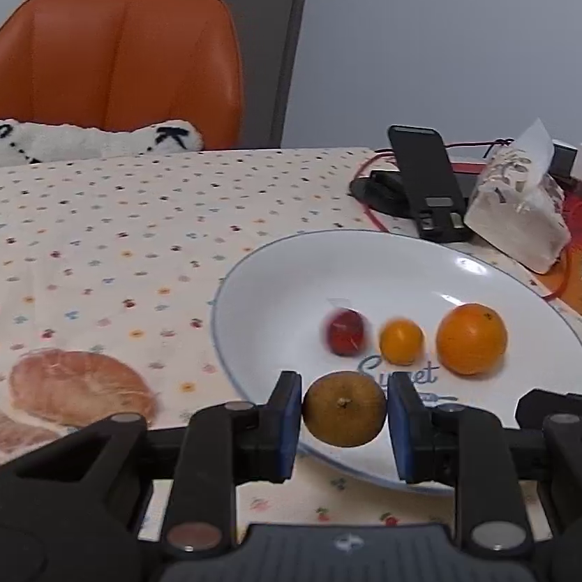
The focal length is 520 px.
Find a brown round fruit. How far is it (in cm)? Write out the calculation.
Pixel: (345, 409)
Edge pixels: (345, 370), (345, 447)
Span in pixels = 447 - 370 = 77 px
Actual span ~ 2.2 cm
Depth = focal length * actual span / span in pixels = 520 * 2.2 / 77 = 14.9 cm
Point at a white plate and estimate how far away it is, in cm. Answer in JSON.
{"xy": [269, 283], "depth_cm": 29.1}
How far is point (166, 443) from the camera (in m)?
0.096
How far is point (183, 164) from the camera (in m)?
0.490
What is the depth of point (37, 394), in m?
0.204
